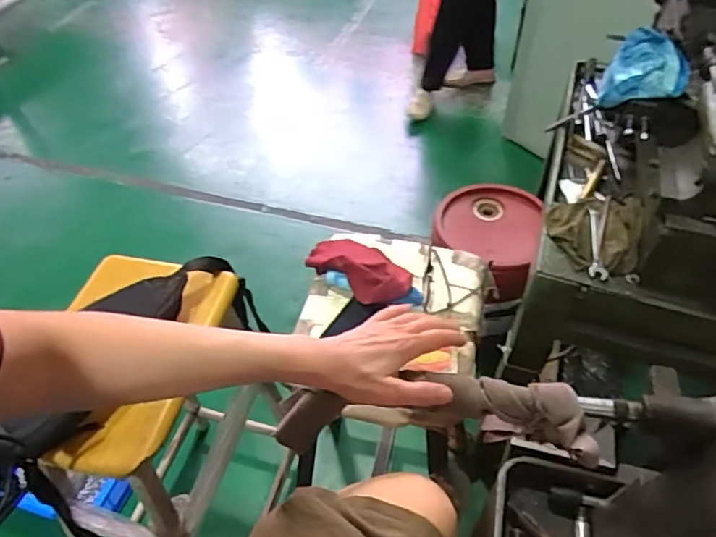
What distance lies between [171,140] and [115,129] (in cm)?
28.1

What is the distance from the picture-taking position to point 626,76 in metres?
0.862

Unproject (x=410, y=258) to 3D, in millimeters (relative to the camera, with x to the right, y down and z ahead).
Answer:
(83, -16, 890)

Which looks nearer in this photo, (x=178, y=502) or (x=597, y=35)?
(x=178, y=502)

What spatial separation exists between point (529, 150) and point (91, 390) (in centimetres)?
221.1

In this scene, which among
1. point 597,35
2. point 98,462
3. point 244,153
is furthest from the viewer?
point 244,153

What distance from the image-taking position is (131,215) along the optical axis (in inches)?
81.00

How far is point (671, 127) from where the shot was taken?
3.072 ft

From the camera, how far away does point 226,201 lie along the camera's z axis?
2115 millimetres

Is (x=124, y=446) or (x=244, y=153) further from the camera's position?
(x=244, y=153)

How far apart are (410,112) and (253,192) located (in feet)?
2.643

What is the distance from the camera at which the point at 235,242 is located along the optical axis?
1.969 m

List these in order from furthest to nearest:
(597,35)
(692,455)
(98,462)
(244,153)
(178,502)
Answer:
(244,153)
(597,35)
(178,502)
(98,462)
(692,455)

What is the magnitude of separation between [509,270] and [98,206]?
1.543 m

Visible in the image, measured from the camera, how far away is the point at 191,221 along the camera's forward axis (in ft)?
6.656

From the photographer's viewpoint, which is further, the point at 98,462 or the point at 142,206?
the point at 142,206

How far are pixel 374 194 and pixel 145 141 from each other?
1.009 meters

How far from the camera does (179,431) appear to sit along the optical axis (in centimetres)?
127.4

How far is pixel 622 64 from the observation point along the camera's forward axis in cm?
87.5

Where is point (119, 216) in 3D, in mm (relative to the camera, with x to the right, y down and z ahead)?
(-872, -192, 2047)

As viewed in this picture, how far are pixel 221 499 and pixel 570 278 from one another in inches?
38.71

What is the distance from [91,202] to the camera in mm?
2090

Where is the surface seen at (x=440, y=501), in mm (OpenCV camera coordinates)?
(60, 170, 409)
